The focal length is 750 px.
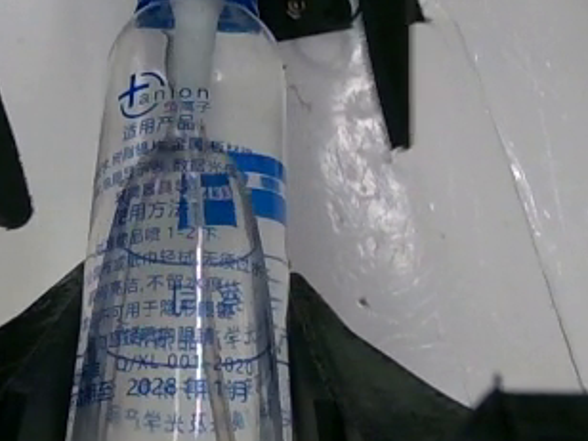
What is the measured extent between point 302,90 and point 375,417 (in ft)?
1.308

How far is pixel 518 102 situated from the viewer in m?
0.471

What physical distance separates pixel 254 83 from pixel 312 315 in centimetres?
3.8

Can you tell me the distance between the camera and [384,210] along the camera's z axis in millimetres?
441

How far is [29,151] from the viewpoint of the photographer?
44.6cm

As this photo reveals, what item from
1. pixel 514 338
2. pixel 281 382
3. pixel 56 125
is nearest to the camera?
pixel 281 382

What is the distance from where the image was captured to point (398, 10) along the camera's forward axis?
0.419 ft

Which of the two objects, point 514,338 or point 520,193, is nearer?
point 514,338

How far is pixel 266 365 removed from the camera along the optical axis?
0.098 m

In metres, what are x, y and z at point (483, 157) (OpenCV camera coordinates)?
(0.112, -0.038, 0.456)

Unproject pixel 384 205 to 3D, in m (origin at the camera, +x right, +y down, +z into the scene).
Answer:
(0.052, -0.009, 0.443)

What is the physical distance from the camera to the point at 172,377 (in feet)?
0.307

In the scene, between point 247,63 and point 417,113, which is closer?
point 247,63

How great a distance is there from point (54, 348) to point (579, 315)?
15.13 inches

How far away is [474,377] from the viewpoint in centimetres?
41.5

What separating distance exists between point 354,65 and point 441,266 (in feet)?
0.443

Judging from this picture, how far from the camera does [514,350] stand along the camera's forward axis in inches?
16.57

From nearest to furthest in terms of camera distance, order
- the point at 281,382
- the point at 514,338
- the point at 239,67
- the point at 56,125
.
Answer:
1. the point at 281,382
2. the point at 239,67
3. the point at 514,338
4. the point at 56,125

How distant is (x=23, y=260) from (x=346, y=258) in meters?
0.186

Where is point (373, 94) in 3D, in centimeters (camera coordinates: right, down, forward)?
(4.8, -7.7, 46.4)

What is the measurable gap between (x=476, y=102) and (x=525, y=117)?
31mm

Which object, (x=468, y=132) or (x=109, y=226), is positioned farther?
(x=468, y=132)

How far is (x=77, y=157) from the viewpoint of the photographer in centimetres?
44.7
